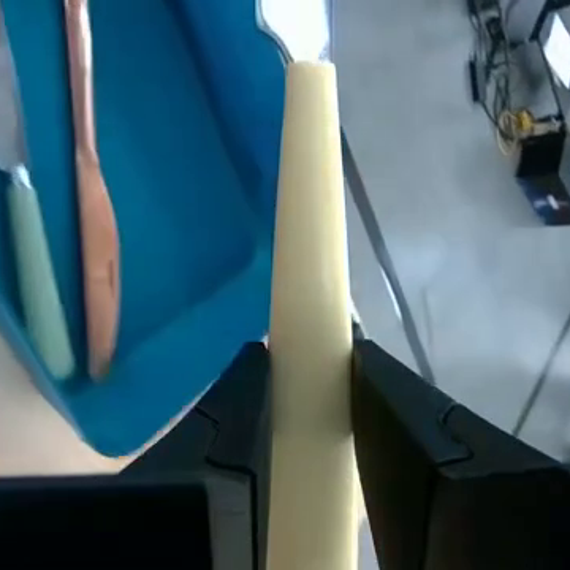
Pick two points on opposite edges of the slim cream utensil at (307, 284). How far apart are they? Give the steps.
Physical size ≈ 1.6 cm
Edges: (271, 285), (349, 284)
Size in the image = √((349 - 271)² + (285 - 284)²) = 78 px
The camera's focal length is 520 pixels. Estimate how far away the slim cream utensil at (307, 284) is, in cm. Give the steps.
Distance = focal length · physical size / size in the image = 520 · 1.6 / 78 = 10.7 cm
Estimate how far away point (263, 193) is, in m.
0.34
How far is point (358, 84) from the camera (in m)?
1.77
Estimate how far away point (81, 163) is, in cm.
26.8
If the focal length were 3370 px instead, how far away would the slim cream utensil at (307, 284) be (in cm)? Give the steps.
Distance = focal length · physical size / size in the image = 3370 · 1.6 / 78 = 69.1 cm
